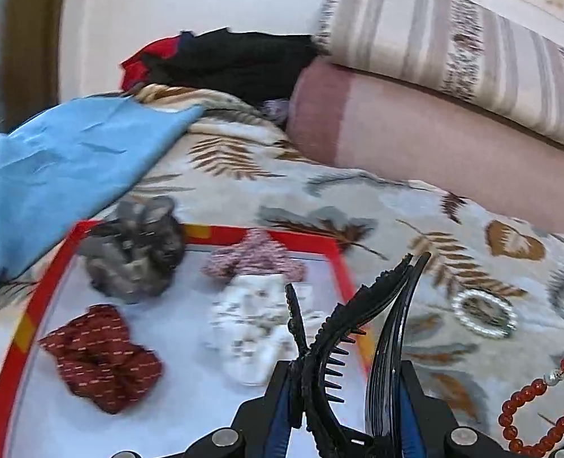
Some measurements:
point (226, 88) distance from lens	68 cm.
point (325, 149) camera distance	64 cm.
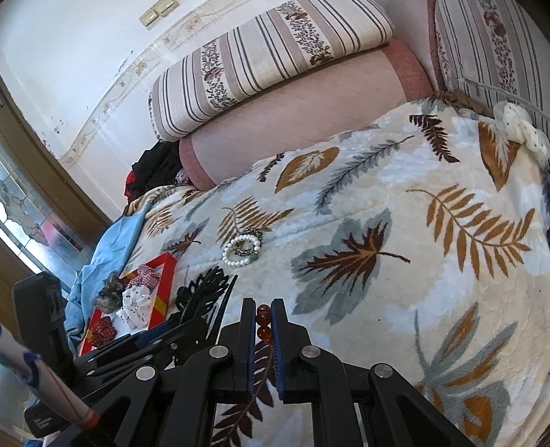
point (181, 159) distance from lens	74 cm.
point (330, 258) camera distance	29 cm.
